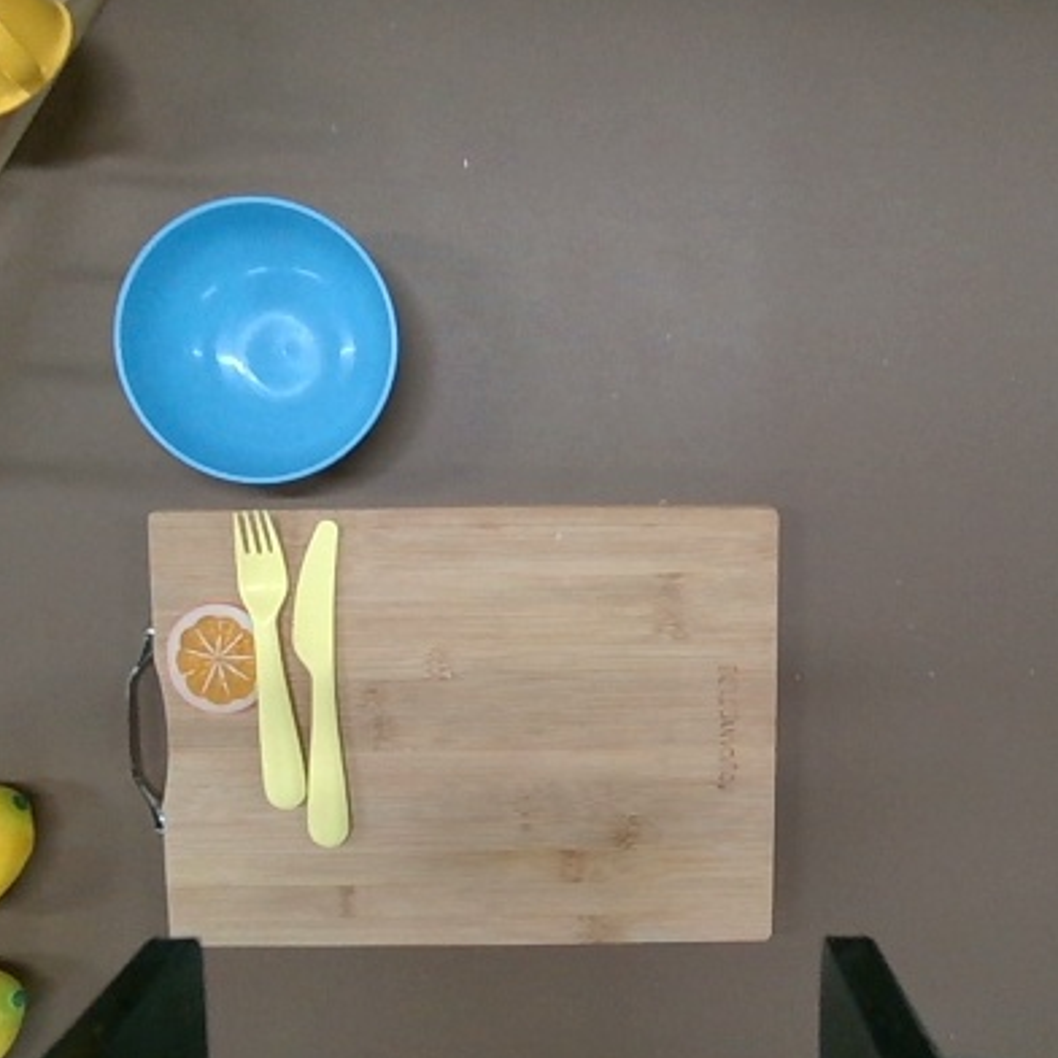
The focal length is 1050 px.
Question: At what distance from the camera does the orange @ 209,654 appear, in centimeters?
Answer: 54.8 cm from the camera.

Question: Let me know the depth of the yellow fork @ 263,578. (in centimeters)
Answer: Roughly 54.2 cm from the viewpoint.

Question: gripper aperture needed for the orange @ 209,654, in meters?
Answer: The orange @ 209,654: about 0.048 m.

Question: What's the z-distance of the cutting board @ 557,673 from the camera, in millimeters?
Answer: Estimated at 554 mm.

